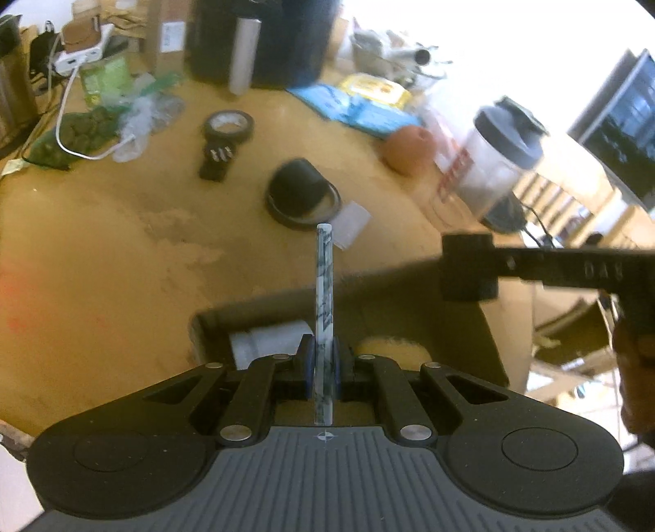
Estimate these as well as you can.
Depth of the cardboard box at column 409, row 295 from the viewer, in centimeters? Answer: Approx. 31.7 centimeters.
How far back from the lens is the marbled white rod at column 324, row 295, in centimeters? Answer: Approx. 13.6 centimeters.
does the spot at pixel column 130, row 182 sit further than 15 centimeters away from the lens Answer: Yes.
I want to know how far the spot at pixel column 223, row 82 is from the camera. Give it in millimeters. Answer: Approx. 446 millimeters.
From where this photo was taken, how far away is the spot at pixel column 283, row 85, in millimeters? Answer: Approx. 469 millimeters.
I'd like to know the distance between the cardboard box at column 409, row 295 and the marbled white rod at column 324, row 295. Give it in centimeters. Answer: Approx. 20.3 centimeters.
